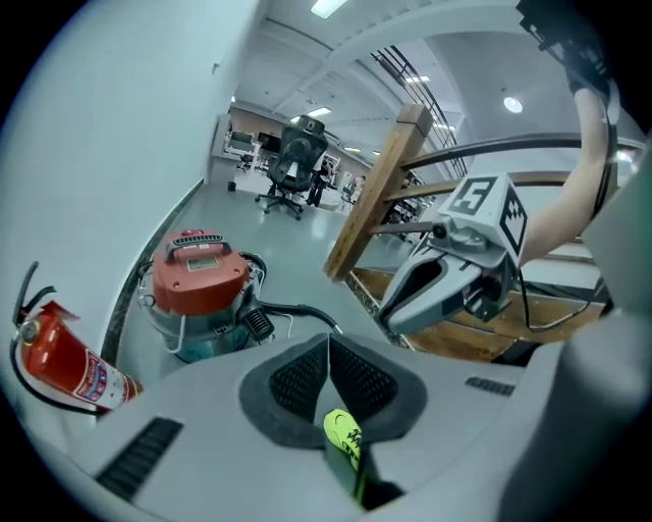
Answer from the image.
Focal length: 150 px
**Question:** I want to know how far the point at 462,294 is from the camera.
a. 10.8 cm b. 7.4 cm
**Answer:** a

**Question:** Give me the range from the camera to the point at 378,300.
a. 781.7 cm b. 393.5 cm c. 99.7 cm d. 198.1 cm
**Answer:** c

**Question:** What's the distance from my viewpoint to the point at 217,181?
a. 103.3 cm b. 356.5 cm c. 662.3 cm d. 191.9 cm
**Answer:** d

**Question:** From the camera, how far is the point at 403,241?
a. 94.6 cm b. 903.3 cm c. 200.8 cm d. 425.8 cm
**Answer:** d

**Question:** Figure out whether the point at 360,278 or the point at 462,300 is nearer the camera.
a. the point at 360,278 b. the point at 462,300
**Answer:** b

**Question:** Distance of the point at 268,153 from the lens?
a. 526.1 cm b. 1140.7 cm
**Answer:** a

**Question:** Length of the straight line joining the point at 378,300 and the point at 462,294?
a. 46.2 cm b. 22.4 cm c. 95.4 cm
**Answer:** c

